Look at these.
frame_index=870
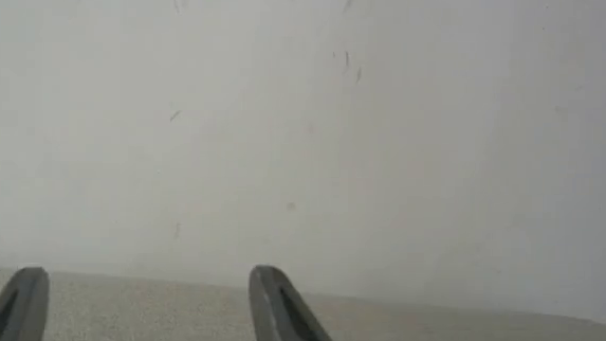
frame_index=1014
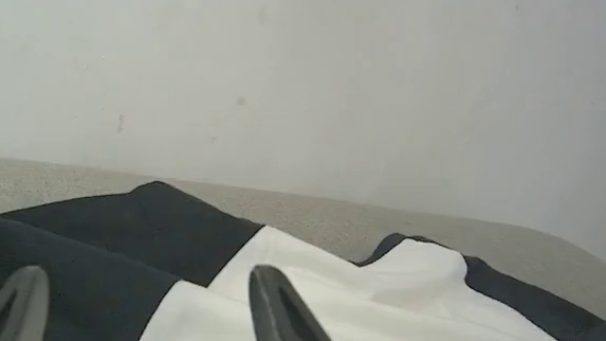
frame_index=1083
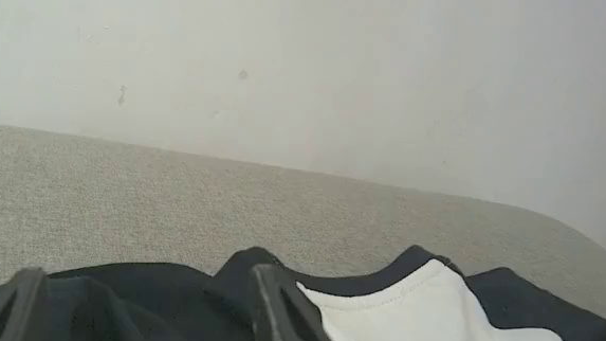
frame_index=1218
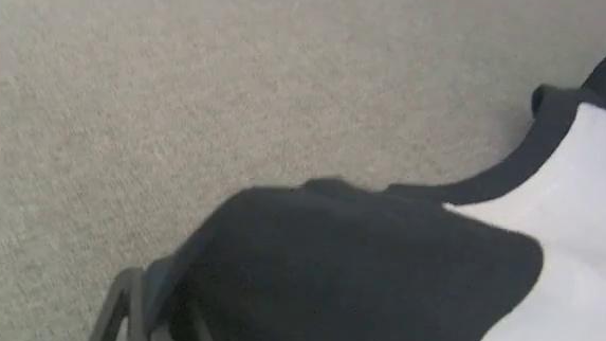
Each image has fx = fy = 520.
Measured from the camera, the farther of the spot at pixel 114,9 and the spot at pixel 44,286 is the spot at pixel 114,9.
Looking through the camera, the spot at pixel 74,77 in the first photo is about 46.4 cm away.
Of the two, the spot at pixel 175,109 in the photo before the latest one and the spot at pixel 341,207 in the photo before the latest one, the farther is the spot at pixel 175,109 in the photo before the latest one.
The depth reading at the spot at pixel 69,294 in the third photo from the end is 20.7 cm.
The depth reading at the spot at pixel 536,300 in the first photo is 78.5 cm.
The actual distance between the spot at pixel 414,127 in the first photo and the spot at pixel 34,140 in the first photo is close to 40.1 cm.
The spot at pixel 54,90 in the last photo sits 21.2 cm from the camera.
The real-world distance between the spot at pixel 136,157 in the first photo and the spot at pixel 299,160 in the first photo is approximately 17.5 cm.
